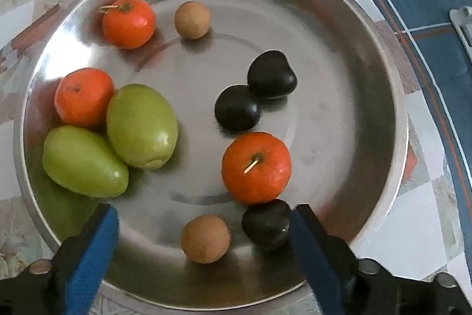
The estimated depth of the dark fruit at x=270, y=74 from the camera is 16 centimeters.
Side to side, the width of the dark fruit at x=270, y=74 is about 3 centimeters.
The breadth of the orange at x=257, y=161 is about 3 centimeters.
